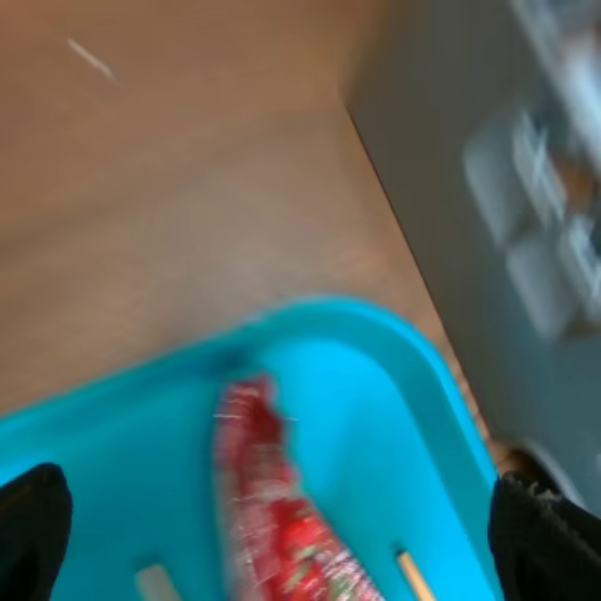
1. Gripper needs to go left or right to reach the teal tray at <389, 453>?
Right
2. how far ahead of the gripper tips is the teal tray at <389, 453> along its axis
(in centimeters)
9cm
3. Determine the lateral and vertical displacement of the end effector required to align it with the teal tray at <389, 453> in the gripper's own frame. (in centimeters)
Right by 4cm, down by 7cm
